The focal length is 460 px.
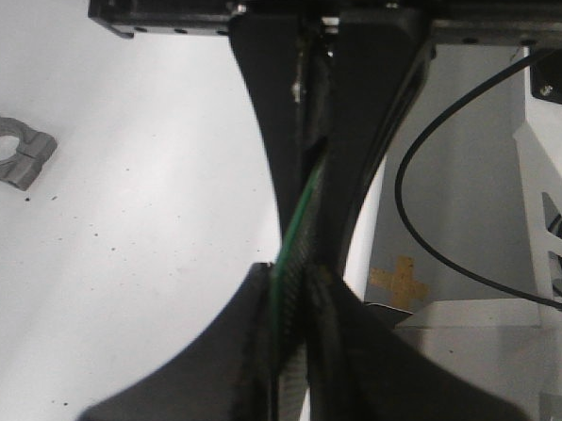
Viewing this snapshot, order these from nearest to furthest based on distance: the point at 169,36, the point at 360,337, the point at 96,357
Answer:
the point at 360,337 → the point at 96,357 → the point at 169,36

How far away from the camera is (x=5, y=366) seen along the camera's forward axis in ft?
0.815

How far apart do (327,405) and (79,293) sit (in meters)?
0.225

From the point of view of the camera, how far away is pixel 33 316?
0.260 m

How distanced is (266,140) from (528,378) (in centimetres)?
51.8

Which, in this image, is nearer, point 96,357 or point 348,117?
point 348,117

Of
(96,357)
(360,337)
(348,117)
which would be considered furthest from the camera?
(96,357)

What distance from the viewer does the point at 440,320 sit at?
2.545 feet

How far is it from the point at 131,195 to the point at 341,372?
249 millimetres

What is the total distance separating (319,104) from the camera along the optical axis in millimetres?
124

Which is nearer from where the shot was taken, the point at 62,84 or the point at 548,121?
the point at 62,84

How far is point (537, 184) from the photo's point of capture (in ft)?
1.259

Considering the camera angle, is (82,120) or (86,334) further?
(82,120)

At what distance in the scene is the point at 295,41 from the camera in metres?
0.114

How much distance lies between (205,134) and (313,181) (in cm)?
21.6

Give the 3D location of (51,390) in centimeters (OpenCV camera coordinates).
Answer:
(-11.8, 9.2, 24.7)

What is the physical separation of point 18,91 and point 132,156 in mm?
94

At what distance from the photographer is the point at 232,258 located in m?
0.288

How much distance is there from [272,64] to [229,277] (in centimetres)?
18.5

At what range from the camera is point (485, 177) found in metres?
1.226

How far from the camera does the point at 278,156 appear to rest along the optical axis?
0.405 ft

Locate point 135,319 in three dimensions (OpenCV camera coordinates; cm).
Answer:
(-8.2, 6.1, 26.6)

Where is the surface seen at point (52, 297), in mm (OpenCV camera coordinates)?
(-128, 48, 266)
